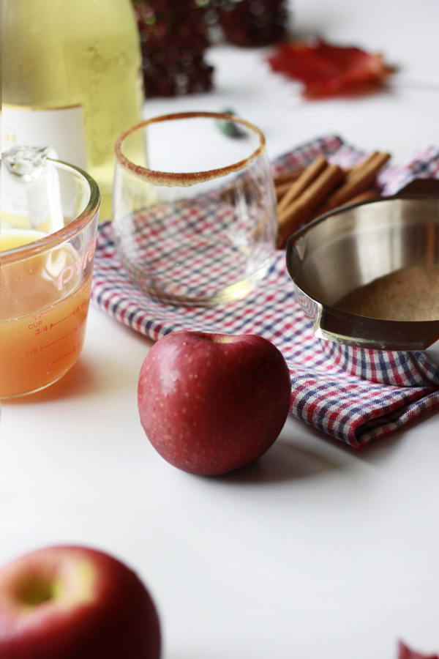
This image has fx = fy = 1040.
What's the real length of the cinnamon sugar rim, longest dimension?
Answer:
approximately 3.0 inches
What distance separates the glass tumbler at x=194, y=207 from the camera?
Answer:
approximately 26.3 inches
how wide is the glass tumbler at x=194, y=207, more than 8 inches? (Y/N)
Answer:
N
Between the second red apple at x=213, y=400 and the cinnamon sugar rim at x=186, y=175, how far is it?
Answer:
approximately 5.5 inches
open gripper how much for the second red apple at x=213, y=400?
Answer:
approximately 2.6 inches
